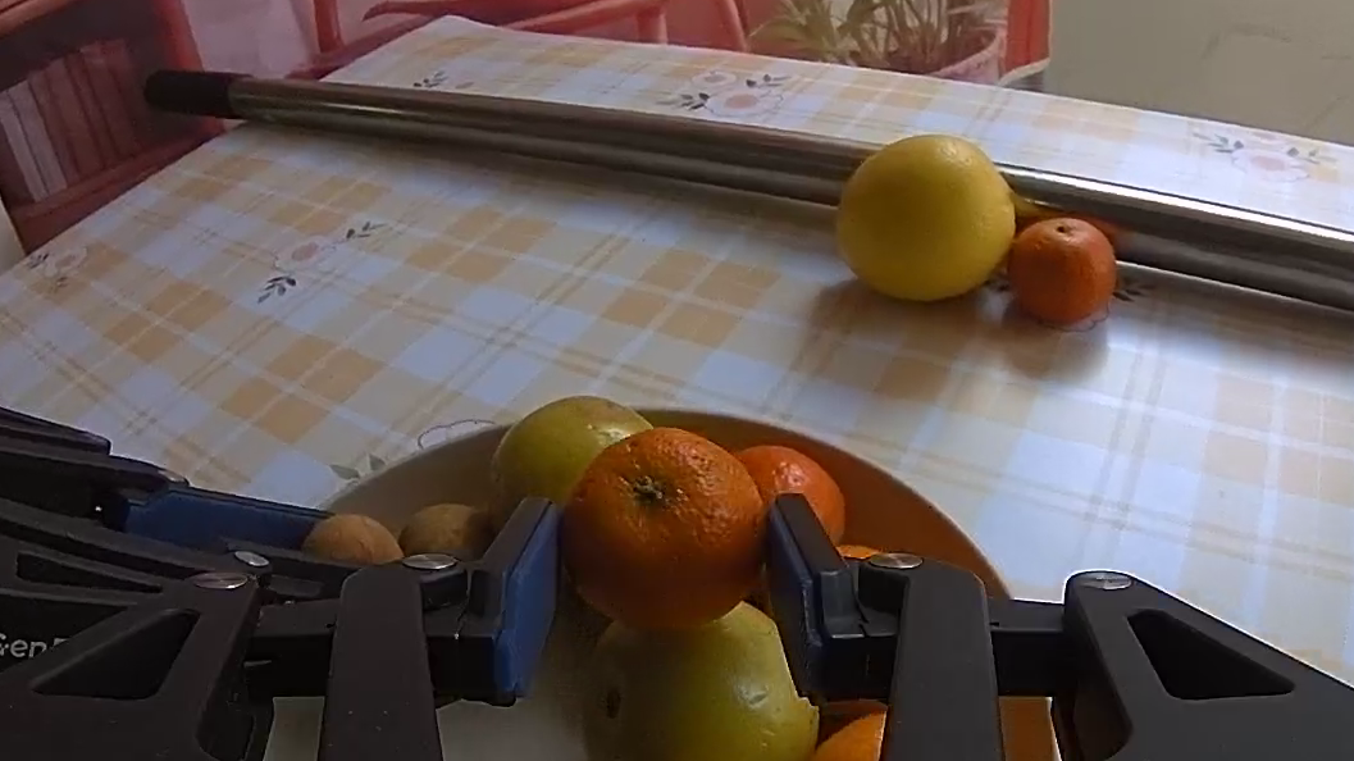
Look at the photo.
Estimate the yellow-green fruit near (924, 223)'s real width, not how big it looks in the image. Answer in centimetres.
Just about 6.1cm.
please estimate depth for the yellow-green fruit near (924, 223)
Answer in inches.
Somewhere near 11.9in.
